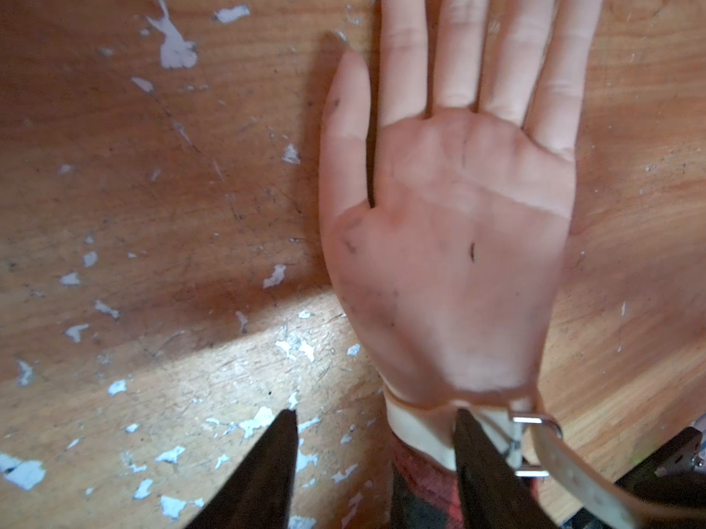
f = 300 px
> gripper axis vs the watch at <420, 426>: inside 1 centimeter?
No
